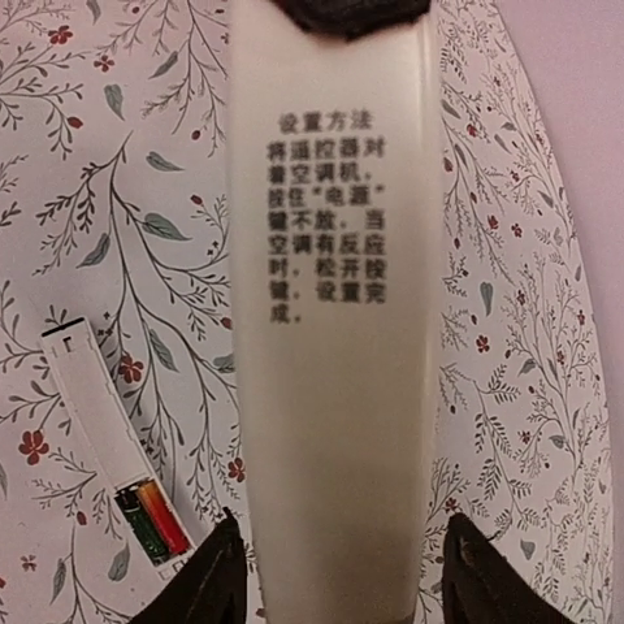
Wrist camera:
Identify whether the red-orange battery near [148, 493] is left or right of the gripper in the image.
Left
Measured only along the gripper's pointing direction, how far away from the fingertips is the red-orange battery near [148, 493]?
8.3 cm
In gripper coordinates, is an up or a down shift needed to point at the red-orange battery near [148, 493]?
Down
